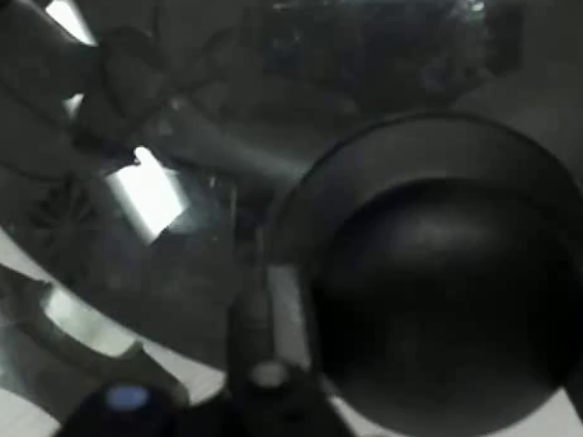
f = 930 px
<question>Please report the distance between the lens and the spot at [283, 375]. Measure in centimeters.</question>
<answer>The spot at [283, 375] has a depth from the camera of 12.5 centimeters.</answer>
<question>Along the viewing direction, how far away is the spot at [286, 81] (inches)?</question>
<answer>Seen from the camera, the spot at [286, 81] lies at a depth of 7.3 inches.</answer>
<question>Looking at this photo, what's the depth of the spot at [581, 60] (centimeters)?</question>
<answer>The spot at [581, 60] is at a depth of 18.4 centimeters.</answer>
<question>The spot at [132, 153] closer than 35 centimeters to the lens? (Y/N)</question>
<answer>Y</answer>
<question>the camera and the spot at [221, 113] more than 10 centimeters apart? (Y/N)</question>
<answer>Y</answer>
